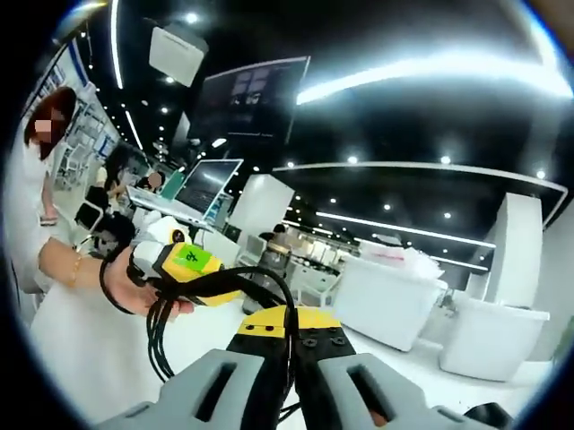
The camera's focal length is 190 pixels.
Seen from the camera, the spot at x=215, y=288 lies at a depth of 11.7 centimetres.
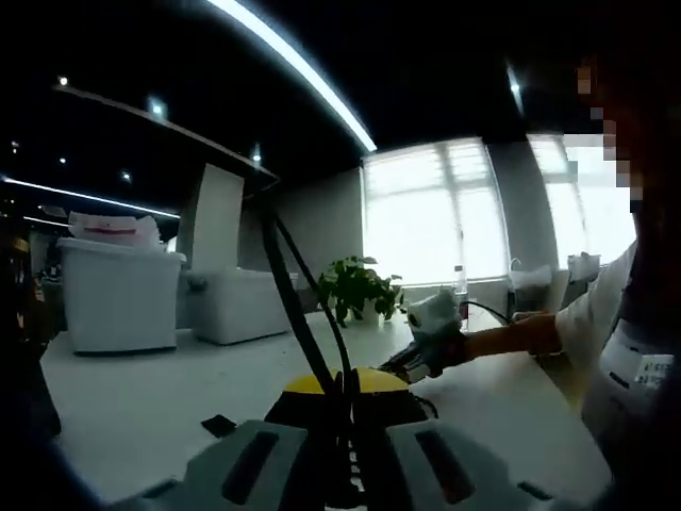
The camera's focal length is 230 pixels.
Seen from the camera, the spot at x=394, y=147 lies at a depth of 277.6 centimetres.
